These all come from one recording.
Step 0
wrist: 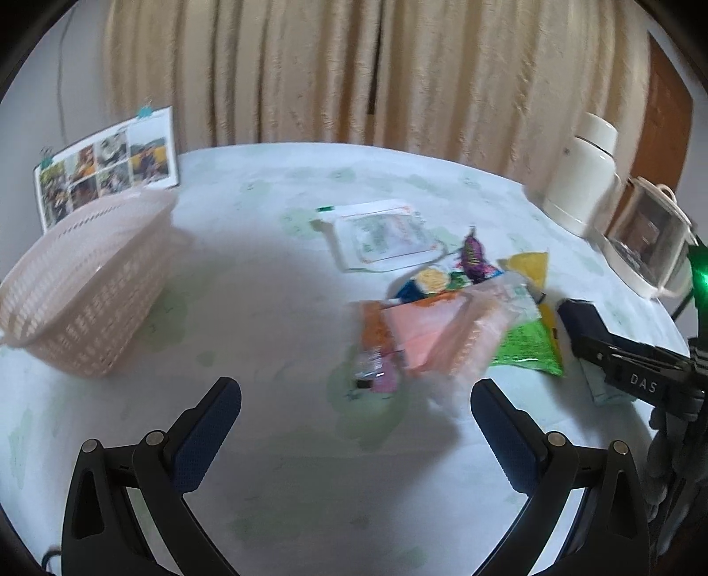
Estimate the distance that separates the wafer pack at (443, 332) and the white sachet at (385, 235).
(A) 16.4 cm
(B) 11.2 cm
B
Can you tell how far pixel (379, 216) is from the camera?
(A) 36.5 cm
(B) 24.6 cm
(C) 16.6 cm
B
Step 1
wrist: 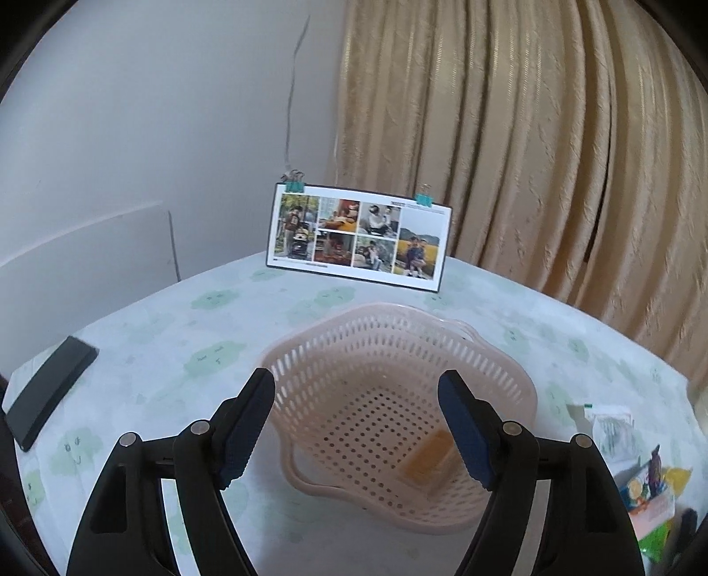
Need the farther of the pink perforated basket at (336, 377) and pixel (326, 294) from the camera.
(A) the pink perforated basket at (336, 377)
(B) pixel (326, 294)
B
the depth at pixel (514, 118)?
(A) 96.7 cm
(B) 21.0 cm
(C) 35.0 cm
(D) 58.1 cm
D
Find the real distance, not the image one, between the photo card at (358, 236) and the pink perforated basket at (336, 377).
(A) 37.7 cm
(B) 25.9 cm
B
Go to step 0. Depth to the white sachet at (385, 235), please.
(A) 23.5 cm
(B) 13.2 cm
A
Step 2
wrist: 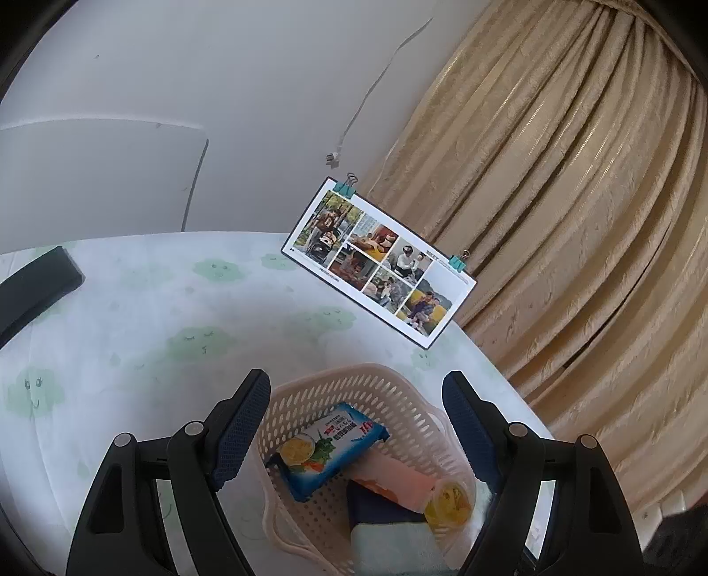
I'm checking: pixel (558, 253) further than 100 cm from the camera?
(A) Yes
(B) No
B
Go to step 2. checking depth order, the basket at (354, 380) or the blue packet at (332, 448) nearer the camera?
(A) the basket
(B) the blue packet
B
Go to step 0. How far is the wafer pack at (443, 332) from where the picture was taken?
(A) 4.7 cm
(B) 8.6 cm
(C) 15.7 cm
C
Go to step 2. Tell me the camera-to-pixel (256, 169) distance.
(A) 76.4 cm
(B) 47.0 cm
A
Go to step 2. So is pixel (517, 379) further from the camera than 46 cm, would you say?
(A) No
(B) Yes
B
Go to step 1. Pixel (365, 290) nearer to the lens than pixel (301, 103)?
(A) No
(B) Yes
B
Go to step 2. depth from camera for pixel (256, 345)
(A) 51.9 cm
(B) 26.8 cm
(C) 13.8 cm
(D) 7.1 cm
B
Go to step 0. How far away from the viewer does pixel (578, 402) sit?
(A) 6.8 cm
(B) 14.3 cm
B
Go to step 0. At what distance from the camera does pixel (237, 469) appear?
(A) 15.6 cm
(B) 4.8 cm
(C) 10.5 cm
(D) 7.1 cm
C
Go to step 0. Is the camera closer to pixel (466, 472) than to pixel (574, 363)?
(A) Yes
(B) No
A
